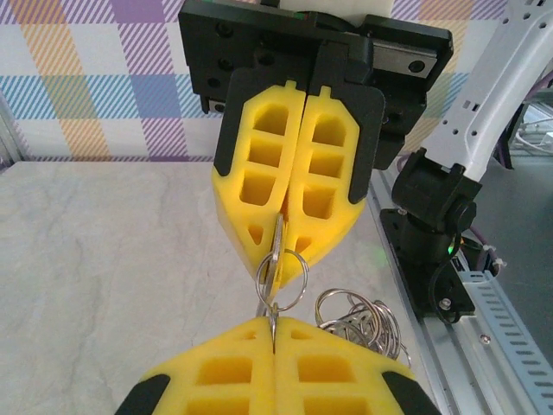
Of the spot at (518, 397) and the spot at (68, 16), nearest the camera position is the spot at (518, 397).
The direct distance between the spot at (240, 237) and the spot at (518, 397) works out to 0.369 m.
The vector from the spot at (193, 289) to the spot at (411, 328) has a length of 0.266 m.
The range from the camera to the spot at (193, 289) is 0.433 m.
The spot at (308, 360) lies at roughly 0.071 m from the camera.
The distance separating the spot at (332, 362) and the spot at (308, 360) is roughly 0.005 m.
